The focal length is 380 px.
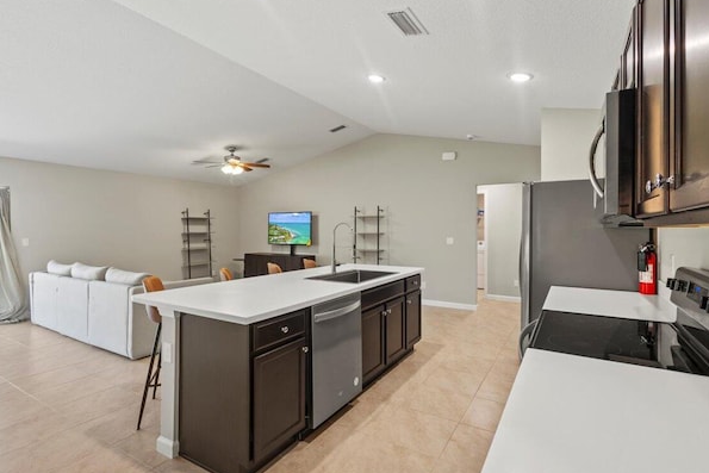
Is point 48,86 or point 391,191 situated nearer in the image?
point 48,86

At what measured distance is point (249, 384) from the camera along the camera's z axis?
1.98 m

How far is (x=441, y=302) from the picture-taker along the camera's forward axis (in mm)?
6396

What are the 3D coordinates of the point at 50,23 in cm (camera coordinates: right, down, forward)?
(-229, -161, 289)

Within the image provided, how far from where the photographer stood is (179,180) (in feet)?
25.5

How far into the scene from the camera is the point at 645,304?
208cm

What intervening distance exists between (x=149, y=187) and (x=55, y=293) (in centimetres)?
290

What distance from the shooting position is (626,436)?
2.48ft

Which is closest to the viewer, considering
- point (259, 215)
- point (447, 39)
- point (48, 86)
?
point (447, 39)

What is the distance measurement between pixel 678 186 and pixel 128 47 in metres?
3.99

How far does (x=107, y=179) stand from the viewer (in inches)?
262

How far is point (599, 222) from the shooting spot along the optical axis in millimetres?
2620

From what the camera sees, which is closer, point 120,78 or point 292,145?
point 120,78

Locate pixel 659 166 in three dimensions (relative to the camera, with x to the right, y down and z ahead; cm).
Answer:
(66, -15, 80)

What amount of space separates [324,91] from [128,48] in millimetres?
1949

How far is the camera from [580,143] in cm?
369

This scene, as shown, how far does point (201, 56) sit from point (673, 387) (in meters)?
4.10

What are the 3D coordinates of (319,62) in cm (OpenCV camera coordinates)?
(-32, -160, 346)

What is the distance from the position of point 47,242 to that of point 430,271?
6.12 m

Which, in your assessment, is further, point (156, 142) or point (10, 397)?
point (156, 142)

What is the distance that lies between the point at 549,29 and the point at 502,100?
1.57 m

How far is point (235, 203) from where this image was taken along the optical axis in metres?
8.97

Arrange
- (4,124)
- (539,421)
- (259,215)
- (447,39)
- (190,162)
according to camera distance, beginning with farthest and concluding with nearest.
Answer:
(259,215) → (190,162) → (4,124) → (447,39) → (539,421)
